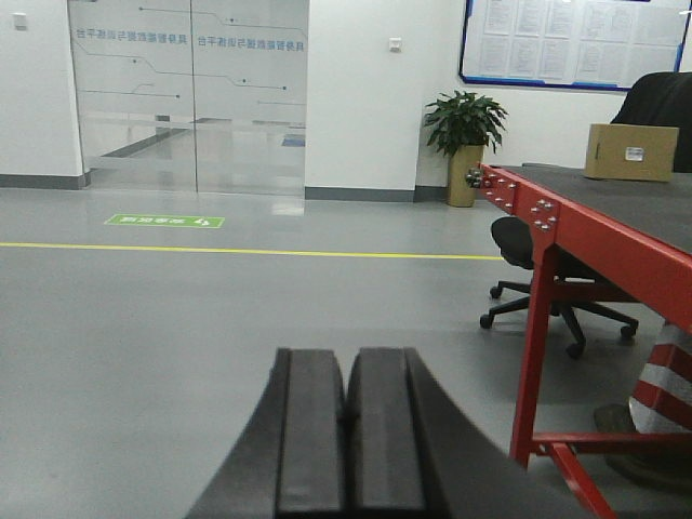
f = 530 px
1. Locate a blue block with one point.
No blue block in view.
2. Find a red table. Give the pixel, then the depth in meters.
<606, 233>, 1.01 m
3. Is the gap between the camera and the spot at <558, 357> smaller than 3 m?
Yes.
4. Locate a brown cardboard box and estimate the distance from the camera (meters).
<631, 150>, 1.47 m
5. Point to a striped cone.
<662, 389>
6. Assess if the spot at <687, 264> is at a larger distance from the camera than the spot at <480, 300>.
No.
